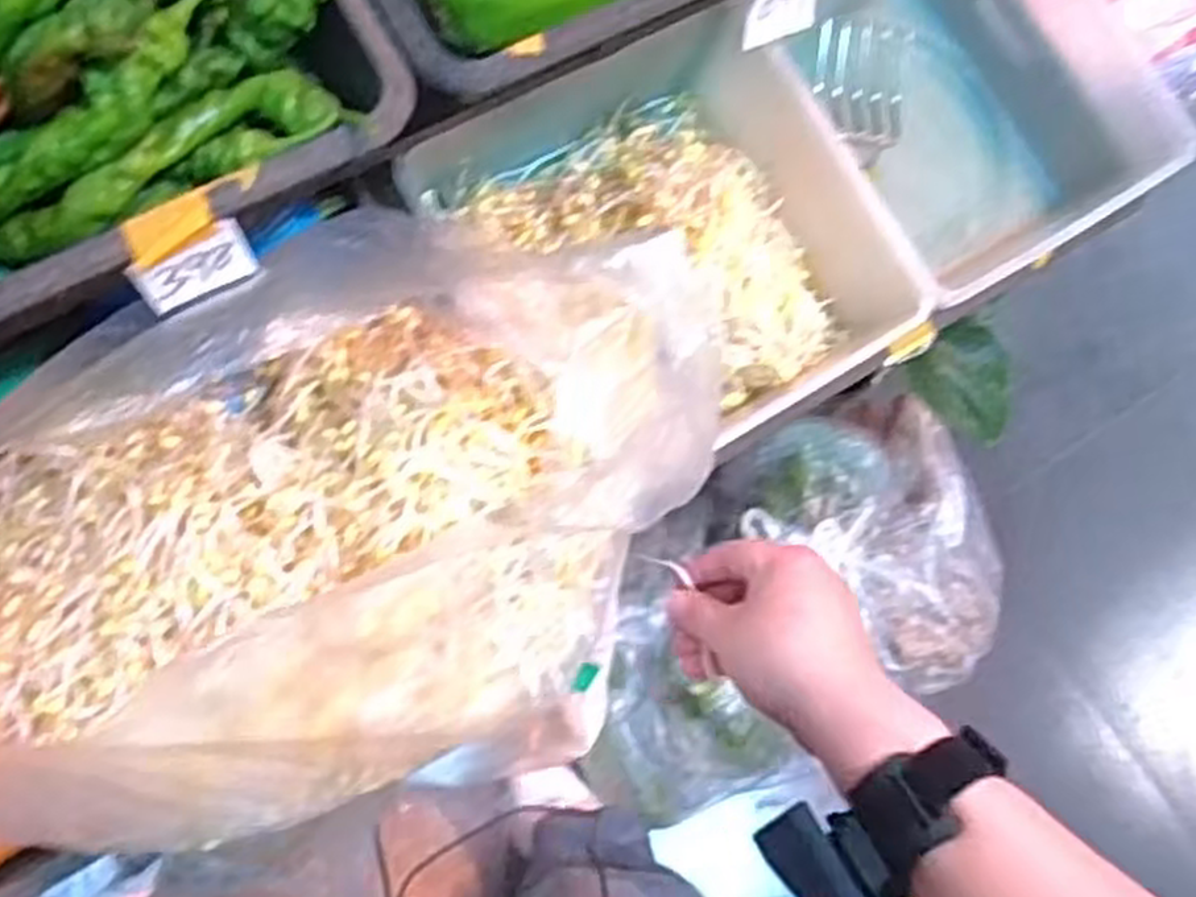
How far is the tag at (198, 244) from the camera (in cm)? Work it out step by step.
Opposite edges: (128, 279), (239, 225)
True size ≈ 6.4 cm
Apparent size = √((239 - 128)² + (279 - 225)²) = 123 px
Focal length ≈ 1020 px
Distance = focal length · true size / apparent size = 1020 · 6.4 / 123 = 53.1 cm
